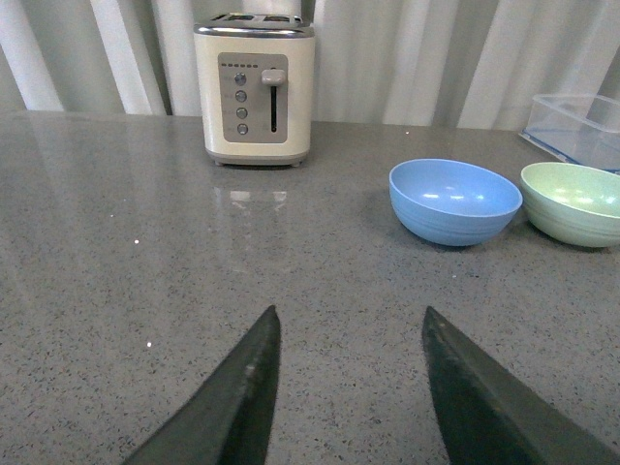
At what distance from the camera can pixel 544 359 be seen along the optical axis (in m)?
0.282

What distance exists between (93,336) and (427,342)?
268mm

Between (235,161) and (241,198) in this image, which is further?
(235,161)

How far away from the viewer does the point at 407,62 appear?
700mm

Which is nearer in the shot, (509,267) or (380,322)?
(380,322)

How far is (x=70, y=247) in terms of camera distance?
37.4cm

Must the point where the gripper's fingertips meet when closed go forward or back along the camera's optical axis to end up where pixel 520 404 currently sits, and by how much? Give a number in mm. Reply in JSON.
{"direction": "back", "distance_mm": 35}

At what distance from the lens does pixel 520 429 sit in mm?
61

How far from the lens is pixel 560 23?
0.675 metres

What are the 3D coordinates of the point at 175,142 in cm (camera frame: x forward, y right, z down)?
(63.6, -22.1, -15.7)

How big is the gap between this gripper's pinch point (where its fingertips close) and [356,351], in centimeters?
18.9

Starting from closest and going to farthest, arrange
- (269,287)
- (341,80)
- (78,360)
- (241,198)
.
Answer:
(78,360), (269,287), (241,198), (341,80)

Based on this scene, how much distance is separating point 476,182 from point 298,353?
292 mm

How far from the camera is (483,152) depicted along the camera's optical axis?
661 millimetres

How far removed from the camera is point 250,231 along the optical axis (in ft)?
1.354

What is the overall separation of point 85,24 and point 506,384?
874 millimetres

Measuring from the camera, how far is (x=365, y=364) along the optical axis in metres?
0.270

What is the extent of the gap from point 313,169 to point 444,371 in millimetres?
495

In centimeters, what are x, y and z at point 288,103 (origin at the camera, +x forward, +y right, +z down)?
(49.0, -2.7, -17.1)

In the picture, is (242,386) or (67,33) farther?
(67,33)

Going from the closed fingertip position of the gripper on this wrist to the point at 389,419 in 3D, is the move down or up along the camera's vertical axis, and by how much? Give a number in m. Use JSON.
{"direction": "down", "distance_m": 0.090}

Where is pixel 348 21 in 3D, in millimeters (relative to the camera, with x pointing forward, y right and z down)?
(665, 67, -374)

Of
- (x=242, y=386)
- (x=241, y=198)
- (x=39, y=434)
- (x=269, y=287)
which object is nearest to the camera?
(x=242, y=386)

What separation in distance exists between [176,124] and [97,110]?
19.6 centimetres

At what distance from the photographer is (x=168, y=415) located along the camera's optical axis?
0.764 ft

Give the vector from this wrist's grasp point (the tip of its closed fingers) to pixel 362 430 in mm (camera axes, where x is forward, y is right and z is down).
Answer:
(127, 23, 93)

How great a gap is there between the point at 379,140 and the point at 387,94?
12.3 cm
